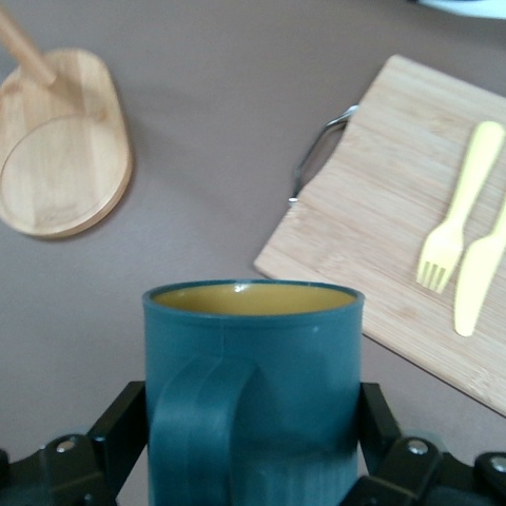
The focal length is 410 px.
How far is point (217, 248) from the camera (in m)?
0.351
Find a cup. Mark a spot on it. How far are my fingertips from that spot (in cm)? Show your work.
Where the fingertips would meet: pixel (253, 412), depth ≈ 16.4 cm
Cup: pixel (255, 357), depth ≈ 10.6 cm
Ahead = object depth - fingertip depth = 10.6 - 16.4 = -5.8 cm
Right of the fingertips ≈ 0.4 cm
Down from the fingertips ≈ -3.6 cm
Distance = √(ahead² + right² + down²) = √((-5.8)² + 0.4² + (-3.6)²) = 6.8 cm
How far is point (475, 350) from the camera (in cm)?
28.8
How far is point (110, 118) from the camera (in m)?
0.397
